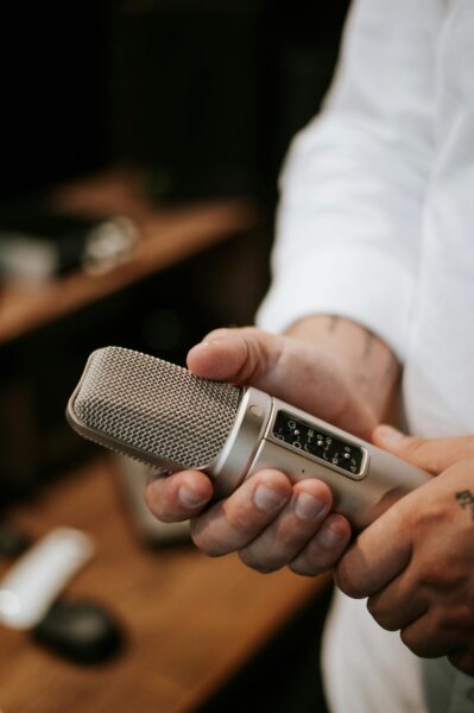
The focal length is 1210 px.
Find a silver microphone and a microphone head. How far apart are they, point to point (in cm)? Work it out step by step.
Silver microphone: at (227, 433), depth: about 61.0 cm
Microphone head: at (152, 409), depth: about 59.8 cm
Difference across the image: about 3.9 cm
Depth difference = 61.0 - 59.8 = 1.2 cm
Straight-line distance = sqrt(difference across the image^2 + depth difference^2) = sqrt(3.9^2 + 1.2^2) = 4.1 cm
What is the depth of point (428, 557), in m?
0.598
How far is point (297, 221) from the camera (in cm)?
80.6
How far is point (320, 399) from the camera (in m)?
0.695
